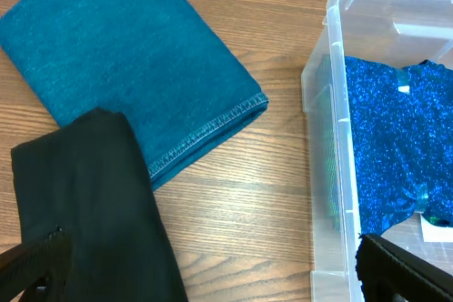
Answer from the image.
Q: Going by the picture, should the black cloth at <82, 179> be shifted left or right to make it less off-centre?
Options: left | right
A: right
Q: Is the black cloth at <82, 179> closer to the image's right edge than to its left edge?
Options: yes | no
A: no
Q: Would pulling the blue cloth at <113, 47> to the left bring it closer to the centre of the photo?
Options: no | yes
A: no
Q: Is the blue cloth at <113, 47> less or more of a hazard to an arm working on the right side of the view than to one on the left?
Options: more | less
A: less
